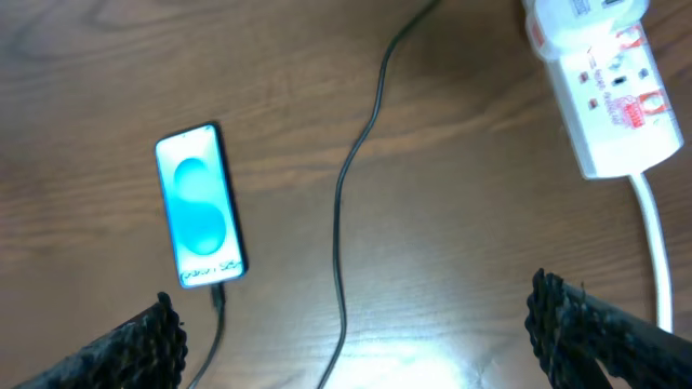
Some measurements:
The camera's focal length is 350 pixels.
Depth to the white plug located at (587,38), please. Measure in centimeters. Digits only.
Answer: 24.9
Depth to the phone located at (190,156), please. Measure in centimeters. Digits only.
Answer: 36.0
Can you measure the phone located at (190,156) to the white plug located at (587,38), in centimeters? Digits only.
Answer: 35.7
